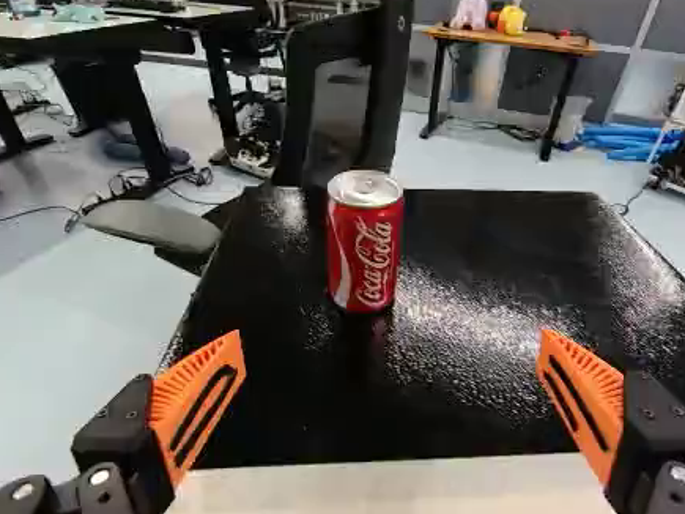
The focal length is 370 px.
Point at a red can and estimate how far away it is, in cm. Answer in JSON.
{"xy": [366, 197], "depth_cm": 28.0}
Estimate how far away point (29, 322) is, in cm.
126.2
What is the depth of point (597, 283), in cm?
36.4
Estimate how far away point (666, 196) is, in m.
2.295
